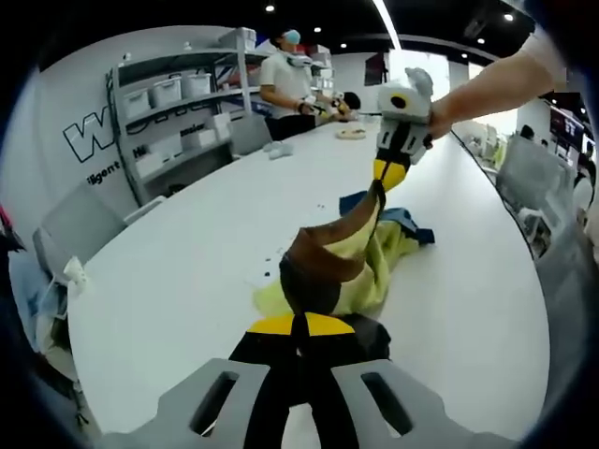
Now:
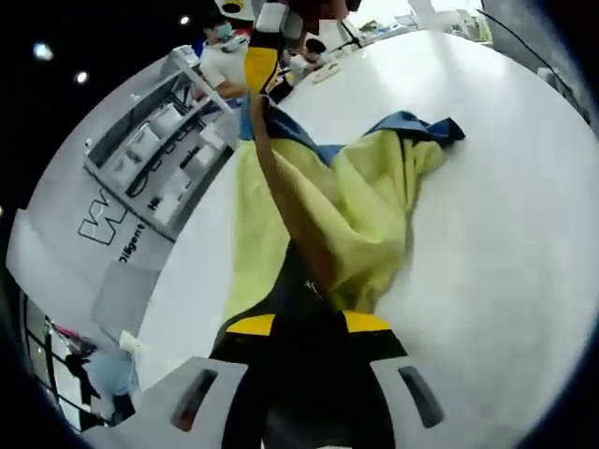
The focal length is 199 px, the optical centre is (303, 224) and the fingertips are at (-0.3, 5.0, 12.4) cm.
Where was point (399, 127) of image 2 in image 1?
[402, 223]
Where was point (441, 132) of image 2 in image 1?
[422, 234]
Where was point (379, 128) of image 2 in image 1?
[393, 219]
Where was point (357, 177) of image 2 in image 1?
[377, 243]
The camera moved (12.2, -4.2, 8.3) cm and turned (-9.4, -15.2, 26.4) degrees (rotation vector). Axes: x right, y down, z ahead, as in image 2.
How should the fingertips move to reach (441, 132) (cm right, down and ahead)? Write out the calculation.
Same point in image 1: (422, 234)
Lens distortion: too large to triangulate
Depth ≈ 16.5 cm
Right of the camera ≈ 15.4 cm
Down from the camera ≈ -10.3 cm
Offset = (right, down, depth) − fingertips = (15.4, -10.3, 16.5) − (-0.3, 5.0, 12.4) = (15.7, -15.3, 4.1) cm
Between the fingers? no
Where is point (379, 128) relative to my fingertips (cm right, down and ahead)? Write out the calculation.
Same point in image 1: (393, 219)
Lens distortion: significant, but it mostly cancels in the depth
Without the rotation = (393, 219) rotated by (9.4, 15.2, -26.4) degrees = (447, 121)
Shift in x = 447 − 379 = 68 px
Pixels from centre = 447 − 303 = 144 px
Depth = (focal length × move right − pixels from centre × move ahead) / shift = (199 × 12.2 − 144 × 8.3) / 68 = (2427.8 − 1195.2) / 68 = 1232.6 / 68 = 18.1 cm
Right of the camera ≈ 8.0 cm
Down from the camera ≈ -10.1 cm
Offset = (right, down, depth) − fingertips = (8.0, -10.1, 18.1) − (-0.3, 5.0, 12.4) = (8.3, -15.1, 5.7) cm
Between the fingers? no
